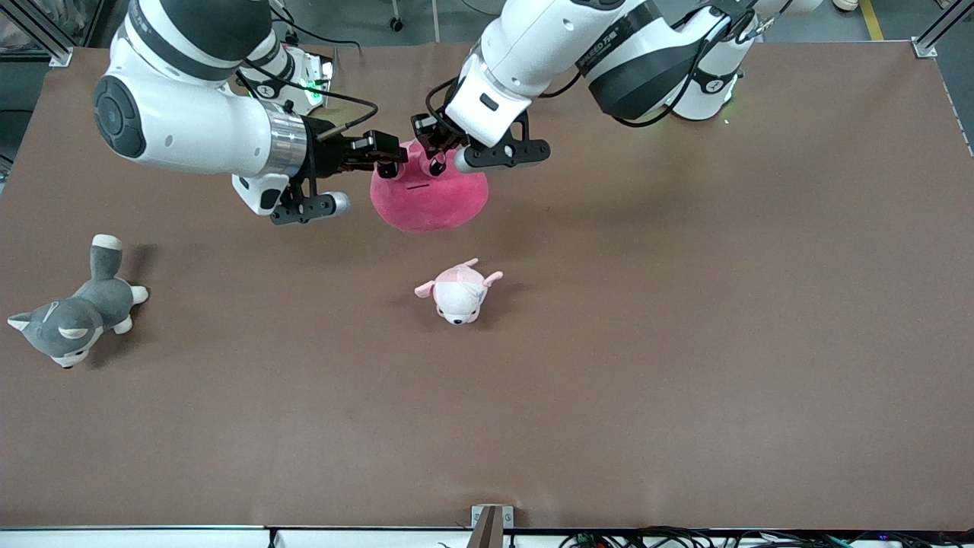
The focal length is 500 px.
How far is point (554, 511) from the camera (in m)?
0.96
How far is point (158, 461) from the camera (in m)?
1.01
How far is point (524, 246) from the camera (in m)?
1.17
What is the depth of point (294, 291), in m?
1.14
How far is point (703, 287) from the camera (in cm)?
112.0
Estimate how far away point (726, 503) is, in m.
0.96
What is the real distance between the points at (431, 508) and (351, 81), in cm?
107.1
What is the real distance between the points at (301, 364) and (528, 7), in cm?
88.5
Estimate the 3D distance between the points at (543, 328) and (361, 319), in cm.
40.3
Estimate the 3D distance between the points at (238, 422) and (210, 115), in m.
0.77
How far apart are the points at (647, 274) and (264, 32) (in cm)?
90.0
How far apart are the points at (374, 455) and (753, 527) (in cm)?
74.6
